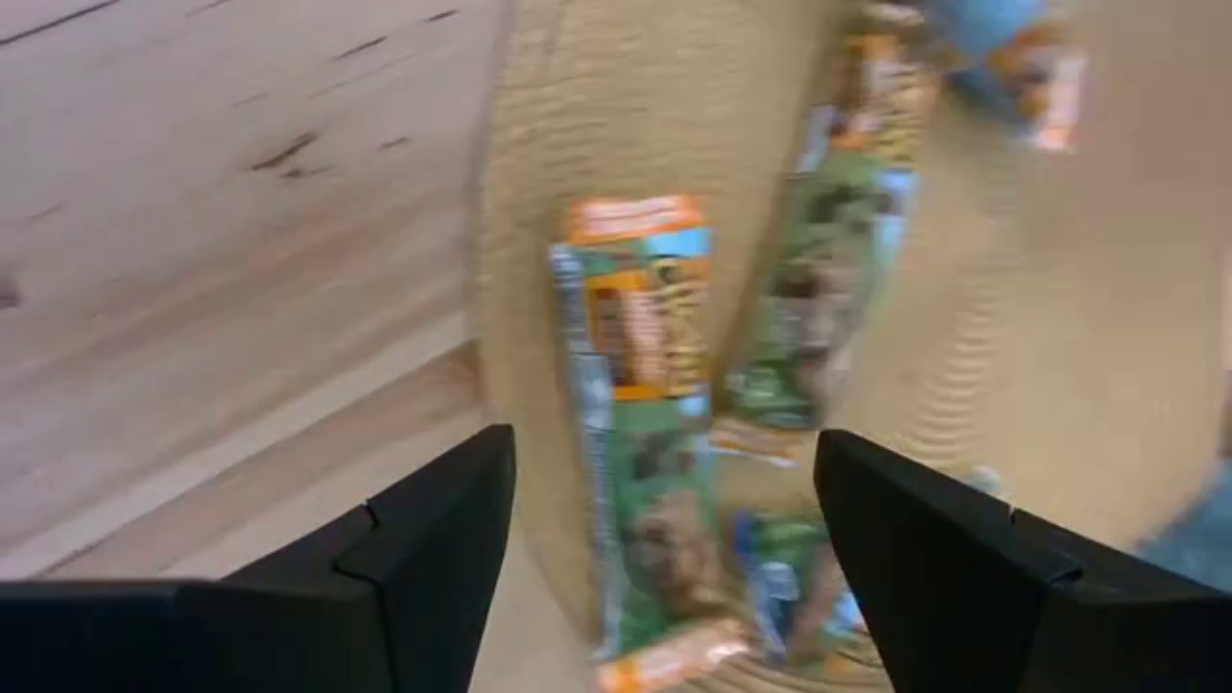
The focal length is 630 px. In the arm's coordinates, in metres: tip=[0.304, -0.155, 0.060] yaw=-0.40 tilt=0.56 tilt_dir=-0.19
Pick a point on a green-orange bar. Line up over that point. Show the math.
Green-orange bar: at (645, 462)
Going straight down, the gripper lands at: (527, 372)
Error right in the image ≈ 0.024 m
Error up in the image ≈ -0.023 m
Image right, in the arm's axes = (cos(yaw), sin(yaw)) = (cos(-0.40), sin(-0.40)) = (0.921, -0.389)
Image up, in the arm's axes = (-sin(yaw), cos(yaw)) = (0.389, 0.921)
Move = error right × image right + error up × image up = 0.024 × (0.921, -0.389) + (-0.023) × (0.389, 0.921) = (0.013, -0.031) m
New position = tip + move = (0.304, -0.155) + (0.013, -0.031) = (0.317, -0.186) m
Distance to move = √(0.013² + (-0.031)²) = 0.034 m
Lined up before the move (within 0.02 m)? 0.034 ≥ 0.02, so no
